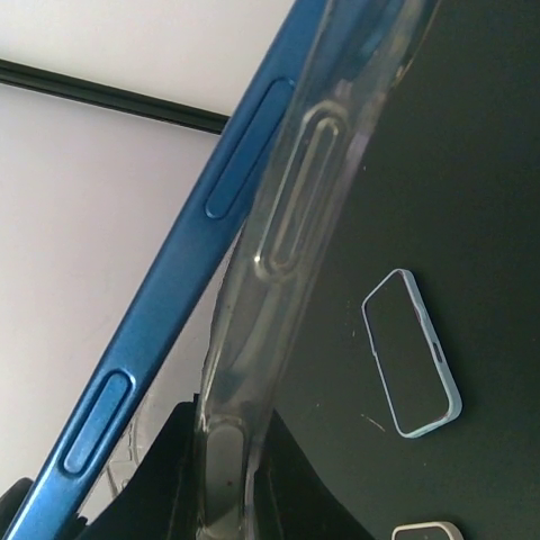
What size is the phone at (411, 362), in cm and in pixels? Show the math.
Real size ≈ 15.2 cm
Endpoints: (383, 279), (433, 428)
Apparent size = √((433 − 383)² + (428 − 279)²) = 157 px
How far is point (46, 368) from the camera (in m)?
0.729
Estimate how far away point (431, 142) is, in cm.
43.5
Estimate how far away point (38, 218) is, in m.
0.753
